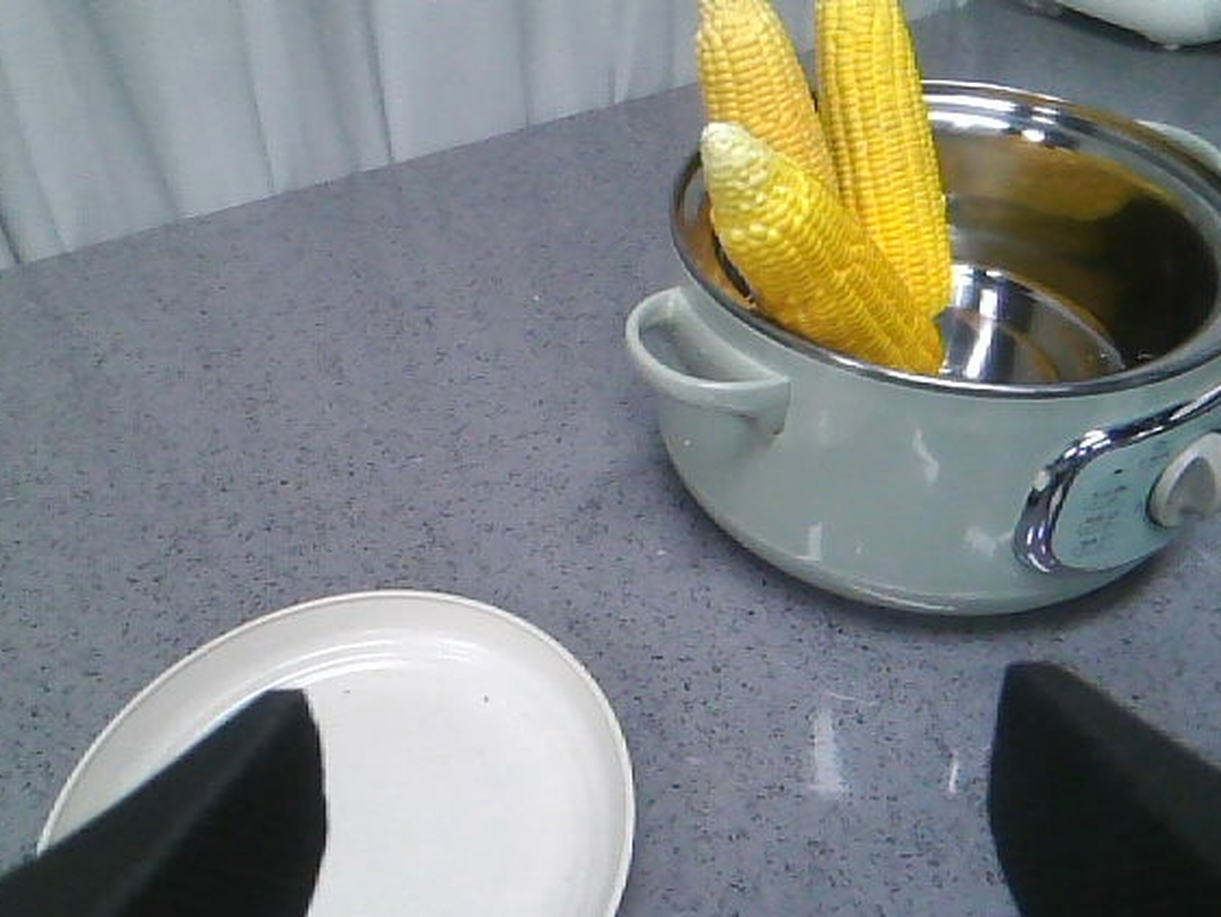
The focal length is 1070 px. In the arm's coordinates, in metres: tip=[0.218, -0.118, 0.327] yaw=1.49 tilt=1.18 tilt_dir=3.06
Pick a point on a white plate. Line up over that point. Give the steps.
White plate: at (422, 807)
Going straight down, the gripper lands: below the picture
Error right in the picture ~ -0.079 m
Error up in the picture ~ 0.129 m
Picture right, in the arm's axes = (cos(yaw), sin(yaw)) = (cos(1.49), sin(1.49)) = (0.081, 0.997)
Picture up, in the arm's axes = (-sin(yaw), cos(yaw)) = (-0.997, 0.081)
Move = error right * picture right + error up * picture up = -0.079 * (0.081, 0.997) + 0.129 * (-0.997, 0.081) = (-0.135, -0.068) m
Target = tip + move = (0.218, -0.118) + (-0.135, -0.068) = (0.083, -0.186) m
Length of the move = sqrt((-0.135)**2 + (-0.068)**2) = 0.151 m
Lined up before moving (within 0.02 m)? 0.151 >= 0.02, so no
